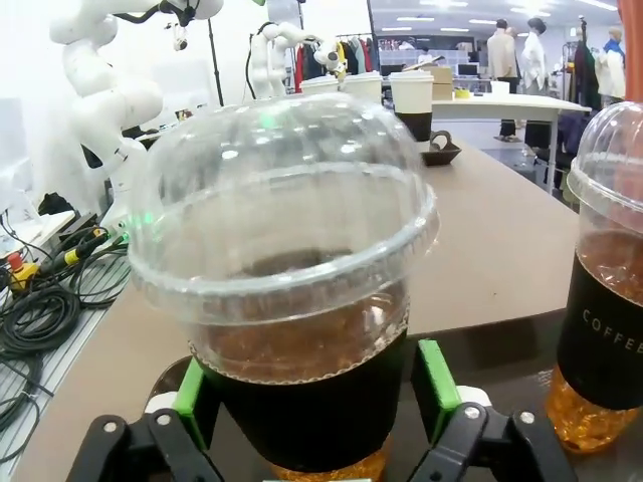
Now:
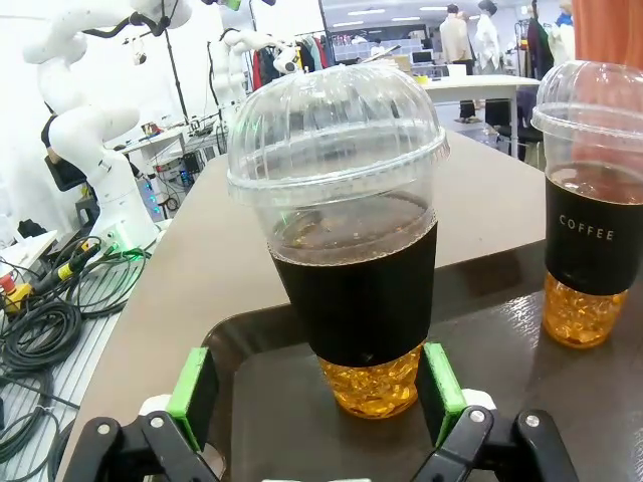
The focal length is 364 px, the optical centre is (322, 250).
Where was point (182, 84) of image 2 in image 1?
[221, 74]
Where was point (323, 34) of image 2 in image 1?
[369, 37]
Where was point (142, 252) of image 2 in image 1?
hidden
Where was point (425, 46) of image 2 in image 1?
[472, 59]
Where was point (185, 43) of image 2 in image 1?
[228, 33]
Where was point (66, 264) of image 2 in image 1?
[74, 249]
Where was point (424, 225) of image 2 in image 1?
[375, 343]
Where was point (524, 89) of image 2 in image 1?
[567, 114]
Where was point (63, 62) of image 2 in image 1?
[91, 45]
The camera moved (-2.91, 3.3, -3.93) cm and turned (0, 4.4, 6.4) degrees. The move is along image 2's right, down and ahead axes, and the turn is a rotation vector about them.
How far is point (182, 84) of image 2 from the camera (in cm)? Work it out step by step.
Match in image 1: (221, 74)
Lens distortion: too large to triangulate
Depth by eye ≈ 242.7 cm
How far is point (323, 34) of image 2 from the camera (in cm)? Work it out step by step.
Match in image 1: (369, 37)
Lens distortion: too large to triangulate
Depth by eye ≈ 422.6 cm
